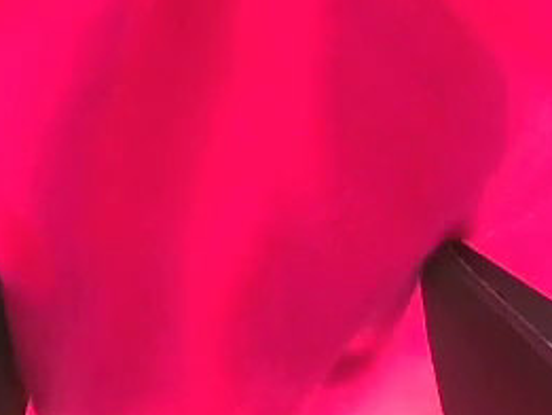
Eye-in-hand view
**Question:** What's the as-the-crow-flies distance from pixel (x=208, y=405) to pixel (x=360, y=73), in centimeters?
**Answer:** 6.5 cm.

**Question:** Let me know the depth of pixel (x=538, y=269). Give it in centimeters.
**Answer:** 14.7 cm.

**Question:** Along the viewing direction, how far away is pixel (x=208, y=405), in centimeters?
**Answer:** 14.9 cm.

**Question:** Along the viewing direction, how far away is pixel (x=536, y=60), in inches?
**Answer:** 5.0 in.

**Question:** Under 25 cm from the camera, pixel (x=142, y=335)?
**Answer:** Yes.

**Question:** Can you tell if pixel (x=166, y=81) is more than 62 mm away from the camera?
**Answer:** Yes.

